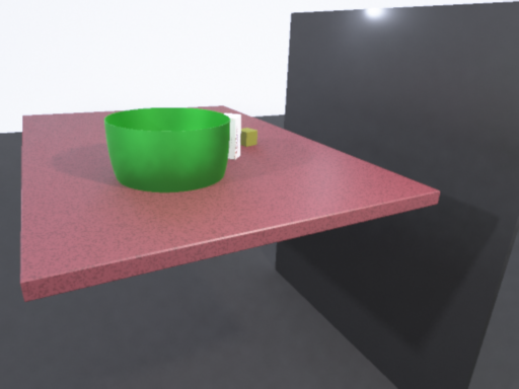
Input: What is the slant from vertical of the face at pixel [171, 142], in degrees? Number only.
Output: 1
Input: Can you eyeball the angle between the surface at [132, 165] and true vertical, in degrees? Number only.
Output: 6
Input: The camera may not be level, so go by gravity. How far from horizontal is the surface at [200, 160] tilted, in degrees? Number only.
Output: 86
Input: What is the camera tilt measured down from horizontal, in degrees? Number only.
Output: 22
